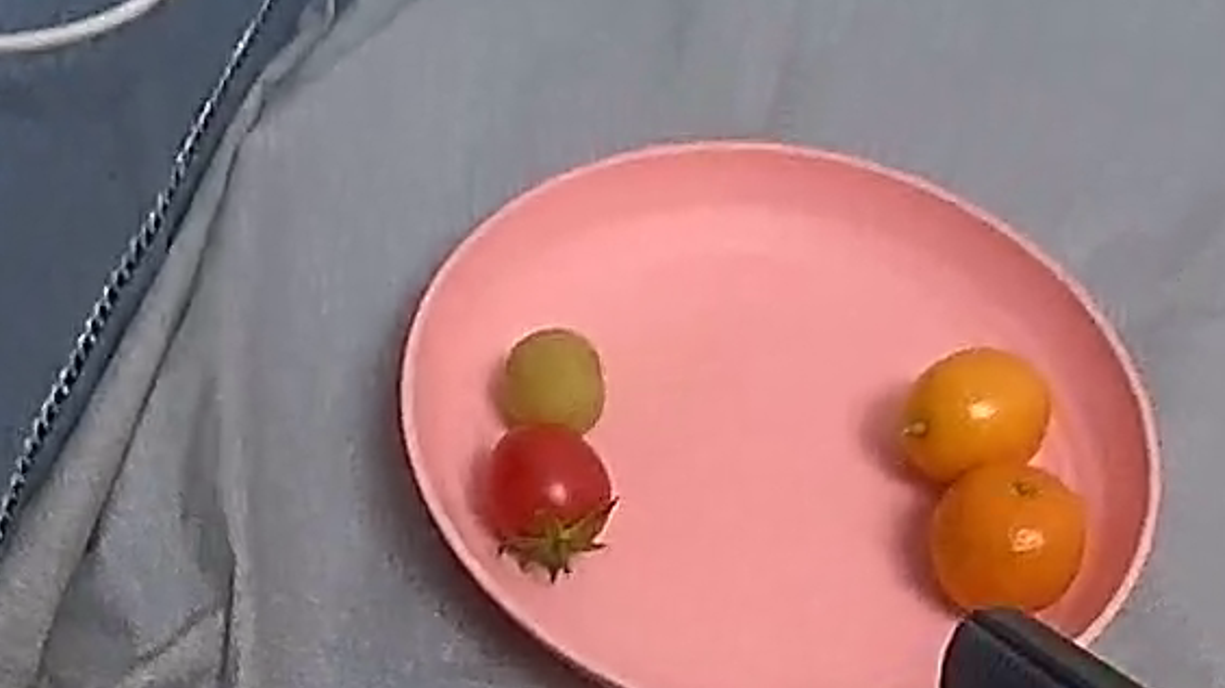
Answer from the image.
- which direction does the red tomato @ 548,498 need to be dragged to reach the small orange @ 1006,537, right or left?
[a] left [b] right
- b
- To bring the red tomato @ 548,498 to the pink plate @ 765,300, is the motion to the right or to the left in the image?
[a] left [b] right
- b
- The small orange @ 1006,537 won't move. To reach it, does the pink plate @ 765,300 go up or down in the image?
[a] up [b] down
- b
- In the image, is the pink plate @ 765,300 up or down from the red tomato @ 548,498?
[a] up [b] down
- a
